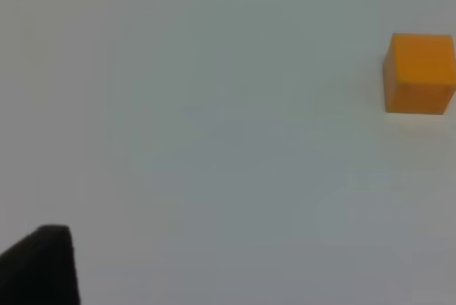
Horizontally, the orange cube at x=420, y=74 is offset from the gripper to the right.
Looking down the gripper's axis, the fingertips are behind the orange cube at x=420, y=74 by 9.4 in.
